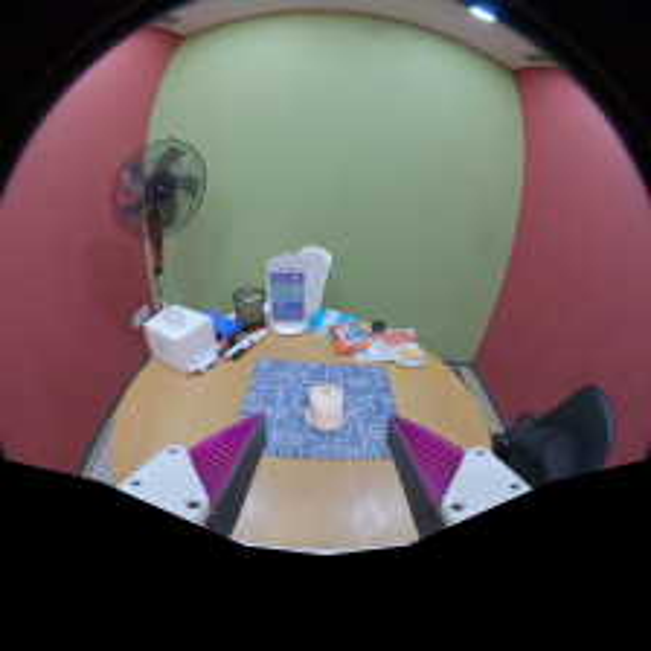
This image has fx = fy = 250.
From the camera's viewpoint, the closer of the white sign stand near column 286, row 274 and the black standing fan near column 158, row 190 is the white sign stand.
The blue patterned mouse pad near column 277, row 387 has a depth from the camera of 50.5 cm.
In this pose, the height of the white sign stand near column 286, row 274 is 19.5 cm.
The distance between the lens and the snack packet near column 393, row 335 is 70.7 cm.
